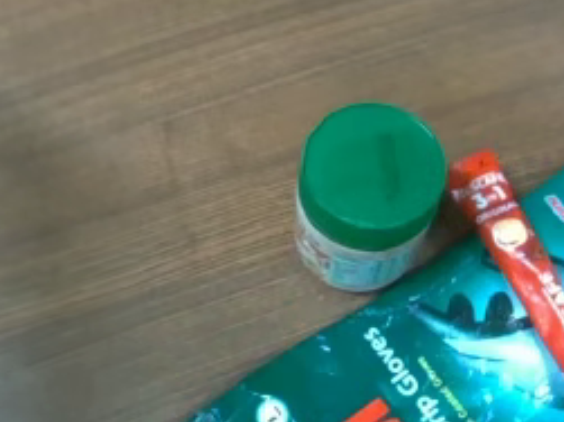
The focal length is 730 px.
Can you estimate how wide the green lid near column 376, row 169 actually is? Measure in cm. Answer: 6
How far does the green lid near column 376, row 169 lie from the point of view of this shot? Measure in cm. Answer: 33
